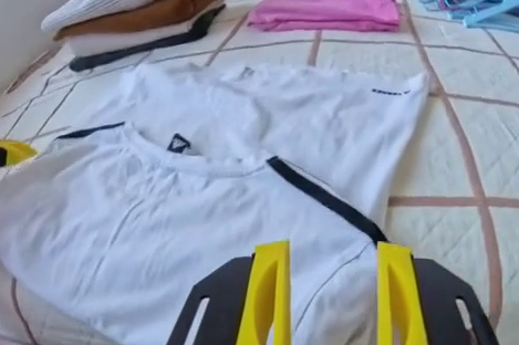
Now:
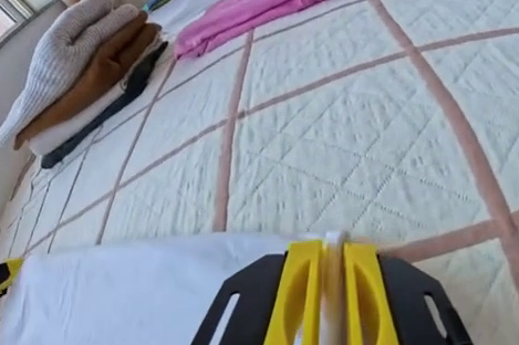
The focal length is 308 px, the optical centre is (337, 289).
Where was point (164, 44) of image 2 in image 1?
[224, 5]
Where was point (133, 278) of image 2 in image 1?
[219, 166]
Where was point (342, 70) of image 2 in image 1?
[391, 90]
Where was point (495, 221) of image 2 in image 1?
[476, 199]
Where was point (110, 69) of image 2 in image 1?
[186, 6]
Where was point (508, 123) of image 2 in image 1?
[492, 154]
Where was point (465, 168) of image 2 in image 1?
[464, 170]
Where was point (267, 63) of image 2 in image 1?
[335, 63]
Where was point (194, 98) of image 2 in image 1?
[266, 63]
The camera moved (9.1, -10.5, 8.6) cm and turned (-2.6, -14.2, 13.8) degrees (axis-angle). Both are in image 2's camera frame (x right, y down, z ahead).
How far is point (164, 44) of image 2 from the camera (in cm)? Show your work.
Match in image 1: (224, 5)
Lens distortion: too large to triangulate
Estimated depth ≈ 53.3 cm
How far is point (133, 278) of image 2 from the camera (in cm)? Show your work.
Match in image 1: (219, 166)
Lens distortion: too large to triangulate
Estimated depth ≈ 22.0 cm
